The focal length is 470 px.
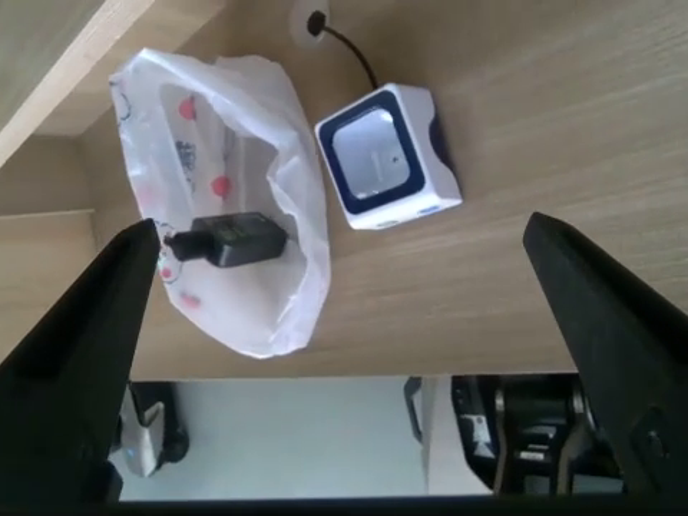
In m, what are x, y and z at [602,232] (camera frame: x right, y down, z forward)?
(0.193, -0.019, 0.368)

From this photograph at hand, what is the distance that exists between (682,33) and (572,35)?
0.067 m

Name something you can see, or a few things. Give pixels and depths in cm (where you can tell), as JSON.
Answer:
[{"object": "white barcode scanner", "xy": [390, 158], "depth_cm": 40.5}, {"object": "translucent white shopping bag", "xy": [261, 171]}, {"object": "dark pump bottle", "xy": [228, 240], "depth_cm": 50.4}]

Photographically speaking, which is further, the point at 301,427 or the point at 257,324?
the point at 301,427

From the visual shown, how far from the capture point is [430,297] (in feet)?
1.491

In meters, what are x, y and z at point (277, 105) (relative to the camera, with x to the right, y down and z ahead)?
(-0.073, -0.167, 0.505)

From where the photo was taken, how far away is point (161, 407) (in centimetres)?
194.0

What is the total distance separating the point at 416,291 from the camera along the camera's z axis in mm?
463

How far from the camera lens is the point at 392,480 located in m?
1.435

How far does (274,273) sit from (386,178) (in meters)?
0.215

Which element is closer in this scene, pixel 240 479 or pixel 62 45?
pixel 62 45

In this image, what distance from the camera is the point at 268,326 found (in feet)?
1.675

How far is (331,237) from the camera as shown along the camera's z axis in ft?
1.695

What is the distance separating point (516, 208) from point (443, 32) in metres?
0.169

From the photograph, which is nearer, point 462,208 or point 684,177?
point 684,177

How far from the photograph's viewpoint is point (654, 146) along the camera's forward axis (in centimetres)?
34.4

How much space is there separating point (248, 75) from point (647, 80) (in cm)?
37.5

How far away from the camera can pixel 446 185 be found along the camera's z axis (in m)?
0.409
